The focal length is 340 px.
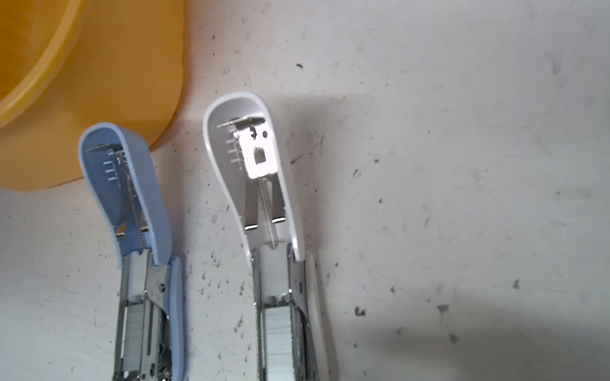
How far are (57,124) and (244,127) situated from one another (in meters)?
0.08

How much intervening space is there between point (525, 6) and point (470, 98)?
0.04 m

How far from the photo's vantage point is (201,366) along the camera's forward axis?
0.15m

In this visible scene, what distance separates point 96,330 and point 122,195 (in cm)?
7.0

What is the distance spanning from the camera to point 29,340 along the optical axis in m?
0.19

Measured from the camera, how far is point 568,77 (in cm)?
12.1

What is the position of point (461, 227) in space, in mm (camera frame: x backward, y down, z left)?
(-120, 13, -58)

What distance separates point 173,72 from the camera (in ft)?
0.60

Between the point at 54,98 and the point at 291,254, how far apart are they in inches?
4.15

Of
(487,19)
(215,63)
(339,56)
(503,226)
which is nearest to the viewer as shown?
(503,226)

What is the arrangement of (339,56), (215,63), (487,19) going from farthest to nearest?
1. (215,63)
2. (339,56)
3. (487,19)

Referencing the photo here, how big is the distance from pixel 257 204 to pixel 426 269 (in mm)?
68

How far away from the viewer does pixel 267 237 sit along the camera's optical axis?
5.30 inches

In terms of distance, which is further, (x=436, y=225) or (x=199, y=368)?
(x=199, y=368)

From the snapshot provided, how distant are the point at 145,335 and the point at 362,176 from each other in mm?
109

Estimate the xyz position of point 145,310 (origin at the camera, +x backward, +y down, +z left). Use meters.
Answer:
(-0.144, 0.048, 0.066)

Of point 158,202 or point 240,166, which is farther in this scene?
point 158,202

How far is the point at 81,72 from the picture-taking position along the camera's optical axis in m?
0.14

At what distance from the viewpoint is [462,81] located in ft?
0.45

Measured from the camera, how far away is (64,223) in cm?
20.8

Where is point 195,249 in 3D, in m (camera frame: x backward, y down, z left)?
(-0.165, 0.027, 0.051)

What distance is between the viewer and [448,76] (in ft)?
0.46

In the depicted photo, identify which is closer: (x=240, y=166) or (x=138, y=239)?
(x=240, y=166)
